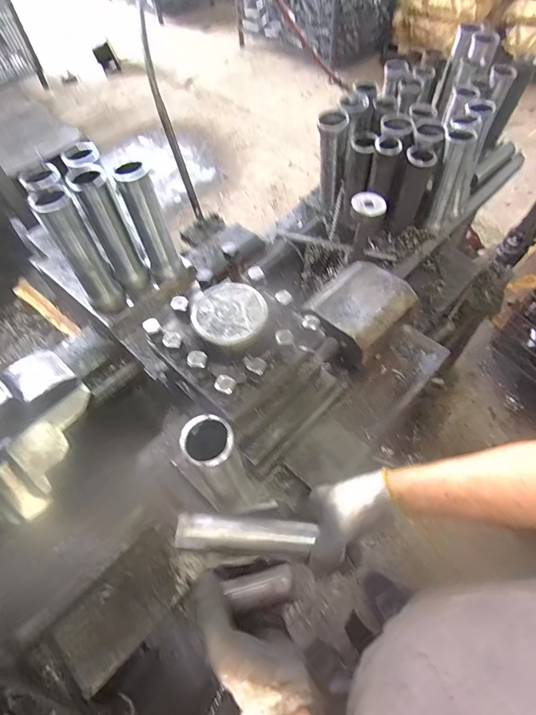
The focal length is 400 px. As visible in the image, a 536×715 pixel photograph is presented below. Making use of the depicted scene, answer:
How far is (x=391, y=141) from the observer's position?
2.224ft

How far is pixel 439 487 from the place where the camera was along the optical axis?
41.2 centimetres

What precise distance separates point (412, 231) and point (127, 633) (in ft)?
2.726

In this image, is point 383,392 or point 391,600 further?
point 391,600

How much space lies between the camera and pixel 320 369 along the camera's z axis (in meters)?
0.533

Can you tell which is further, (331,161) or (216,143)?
(216,143)

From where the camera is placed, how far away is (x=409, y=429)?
1.398 metres

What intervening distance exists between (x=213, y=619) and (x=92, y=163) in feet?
1.914

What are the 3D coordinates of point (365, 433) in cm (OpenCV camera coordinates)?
(13.9, 10.8, 56.8)

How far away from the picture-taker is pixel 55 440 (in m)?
0.455

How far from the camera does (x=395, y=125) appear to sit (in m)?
0.699

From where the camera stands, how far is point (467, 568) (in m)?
1.203

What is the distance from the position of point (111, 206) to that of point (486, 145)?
852 millimetres

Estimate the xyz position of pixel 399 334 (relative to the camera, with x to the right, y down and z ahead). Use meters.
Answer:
(0.220, -0.038, 0.662)

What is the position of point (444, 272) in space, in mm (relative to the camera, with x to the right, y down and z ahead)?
(385, -185, 863)

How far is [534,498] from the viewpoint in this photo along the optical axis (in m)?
0.369

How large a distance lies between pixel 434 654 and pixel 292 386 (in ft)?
0.981

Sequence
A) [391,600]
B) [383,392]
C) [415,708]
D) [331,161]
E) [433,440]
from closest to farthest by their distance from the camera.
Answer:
[415,708] < [383,392] < [331,161] < [391,600] < [433,440]

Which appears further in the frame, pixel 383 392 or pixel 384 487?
pixel 383 392

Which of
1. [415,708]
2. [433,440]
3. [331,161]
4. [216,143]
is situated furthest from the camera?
[216,143]

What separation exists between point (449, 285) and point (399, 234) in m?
0.169

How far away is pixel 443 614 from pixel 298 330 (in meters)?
0.299

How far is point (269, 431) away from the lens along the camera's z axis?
1.675ft
